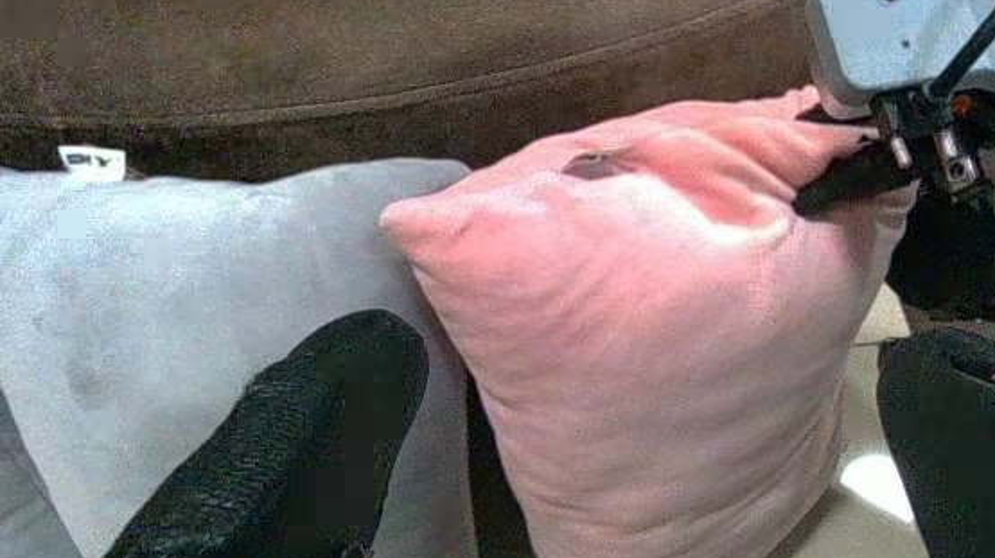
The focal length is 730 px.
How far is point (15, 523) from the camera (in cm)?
45.7
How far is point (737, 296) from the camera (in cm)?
32.4
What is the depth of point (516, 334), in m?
0.319
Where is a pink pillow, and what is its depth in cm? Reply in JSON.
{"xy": [652, 323], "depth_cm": 31.9}
